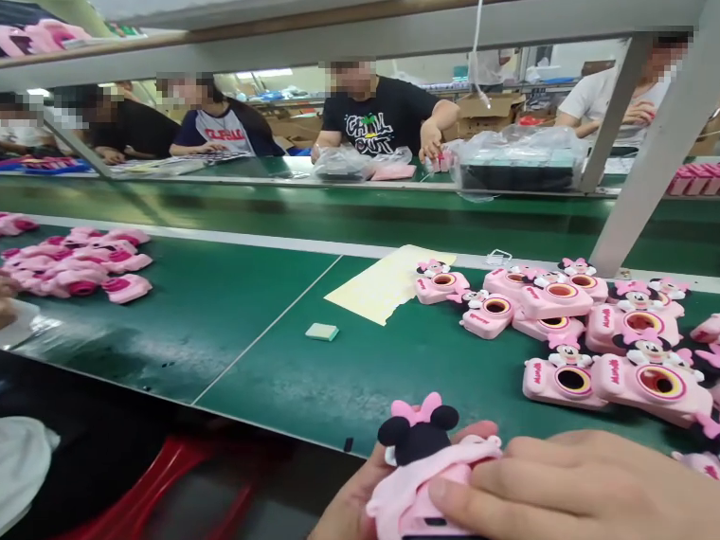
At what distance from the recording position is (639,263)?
3.257ft

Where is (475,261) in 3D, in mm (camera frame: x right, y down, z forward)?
(223, -23, 545)

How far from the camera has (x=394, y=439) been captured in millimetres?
197

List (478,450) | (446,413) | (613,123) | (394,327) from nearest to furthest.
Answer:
(478,450), (446,413), (394,327), (613,123)

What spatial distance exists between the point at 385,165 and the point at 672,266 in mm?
1280

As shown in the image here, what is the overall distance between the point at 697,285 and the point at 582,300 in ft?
0.947

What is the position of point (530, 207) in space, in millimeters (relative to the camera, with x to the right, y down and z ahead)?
(539, -268, 850)

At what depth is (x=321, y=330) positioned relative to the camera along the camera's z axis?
0.493 metres

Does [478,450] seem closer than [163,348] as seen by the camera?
Yes

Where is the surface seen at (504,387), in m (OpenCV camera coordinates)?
(0.183, 0.201, 0.348)

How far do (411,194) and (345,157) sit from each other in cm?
29.5

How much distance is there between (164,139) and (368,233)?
1.706 metres

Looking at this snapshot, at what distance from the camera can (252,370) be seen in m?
0.483

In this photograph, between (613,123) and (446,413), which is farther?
(613,123)

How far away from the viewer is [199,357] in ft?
1.764

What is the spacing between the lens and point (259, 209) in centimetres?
191.0

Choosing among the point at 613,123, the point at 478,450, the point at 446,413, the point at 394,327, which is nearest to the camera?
the point at 478,450

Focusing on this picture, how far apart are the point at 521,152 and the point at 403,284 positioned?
620 millimetres

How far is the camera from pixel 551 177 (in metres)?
0.724

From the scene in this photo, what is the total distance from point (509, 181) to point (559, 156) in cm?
18.1

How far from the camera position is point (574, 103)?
1.054 m

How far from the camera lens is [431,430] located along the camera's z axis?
198mm

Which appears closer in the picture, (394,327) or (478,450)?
(478,450)
